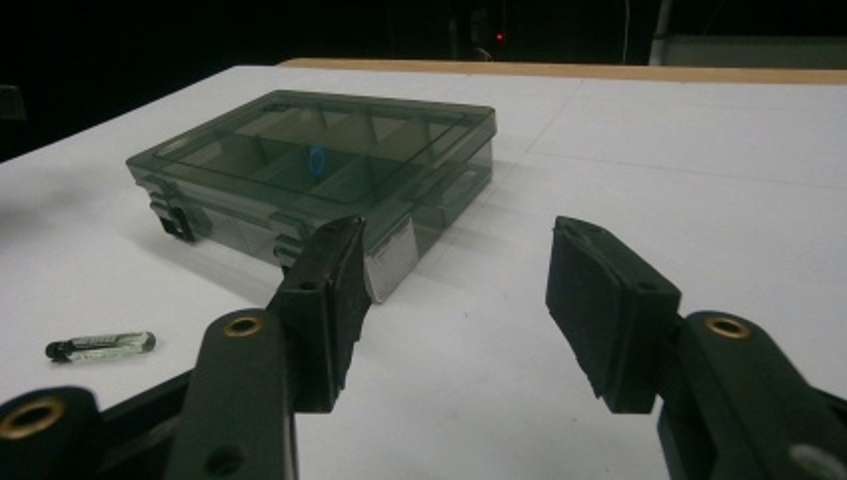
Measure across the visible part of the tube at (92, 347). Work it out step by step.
Real size ≈ 5.2 cm
Opposite edges: (46, 352), (153, 341)
Apparent size = √((153 - 46)² + (352 - 341)²) = 108 px
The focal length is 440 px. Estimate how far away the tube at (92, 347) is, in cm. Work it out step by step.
Distance from the camera = focal length · real size / apparent size = 440 · 5.2 / 108 = 21.2 cm
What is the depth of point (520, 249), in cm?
22.5
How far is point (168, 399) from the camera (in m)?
0.065
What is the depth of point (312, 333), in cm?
7.3
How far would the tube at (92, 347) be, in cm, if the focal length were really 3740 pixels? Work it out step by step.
Distance from the camera = focal length · real size / apparent size = 3740 · 5.2 / 108 = 180.1 cm
